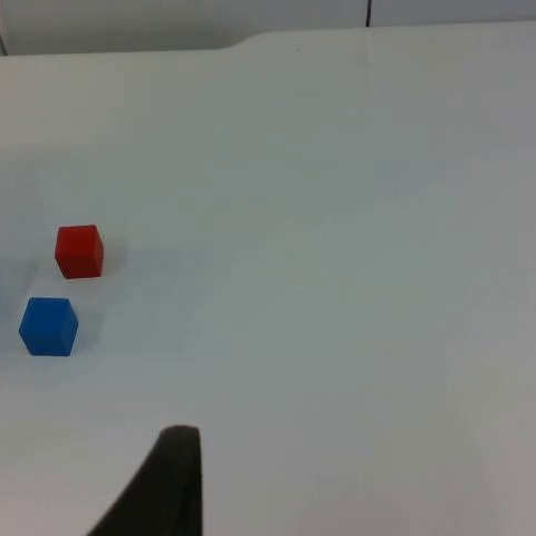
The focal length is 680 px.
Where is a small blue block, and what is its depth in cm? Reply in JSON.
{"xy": [48, 326], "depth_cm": 46.2}
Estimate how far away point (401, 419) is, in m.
0.430
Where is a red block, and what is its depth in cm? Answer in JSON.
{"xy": [78, 248], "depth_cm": 50.7}
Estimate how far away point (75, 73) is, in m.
0.707
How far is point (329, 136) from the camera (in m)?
0.616
